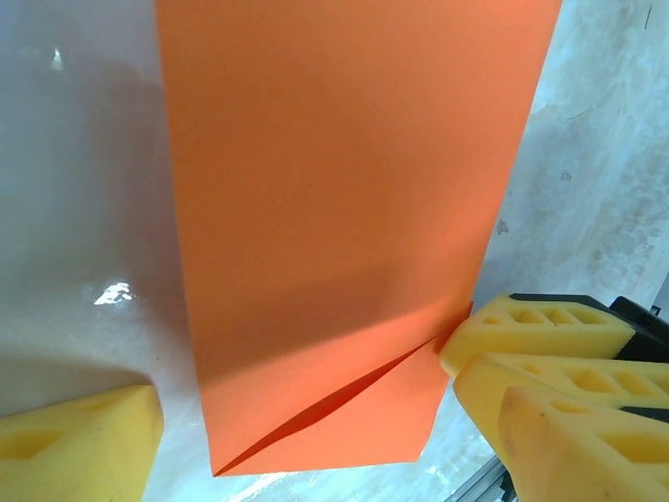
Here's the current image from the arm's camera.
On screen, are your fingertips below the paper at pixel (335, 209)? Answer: yes
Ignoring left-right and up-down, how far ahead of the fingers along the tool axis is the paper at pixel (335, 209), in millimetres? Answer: 27 millimetres
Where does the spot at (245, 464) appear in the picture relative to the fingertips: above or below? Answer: below
